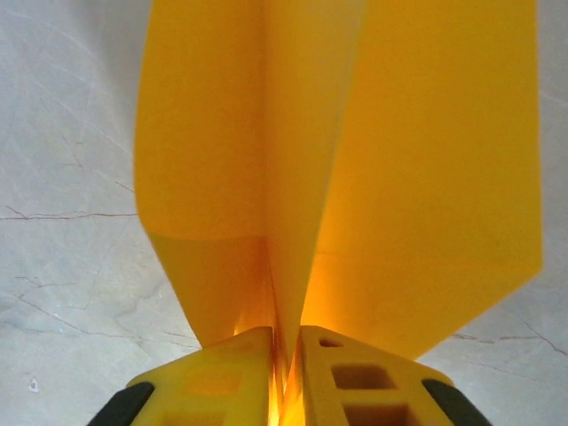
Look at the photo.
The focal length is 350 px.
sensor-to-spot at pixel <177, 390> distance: 0.062 m.
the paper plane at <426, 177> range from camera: 0.089 m.
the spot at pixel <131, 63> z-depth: 0.091 m.
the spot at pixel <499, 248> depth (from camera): 0.092 m.
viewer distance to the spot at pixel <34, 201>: 0.116 m.
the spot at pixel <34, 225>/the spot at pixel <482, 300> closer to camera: The spot at pixel <482, 300>.
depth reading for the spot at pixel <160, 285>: 0.120 m.
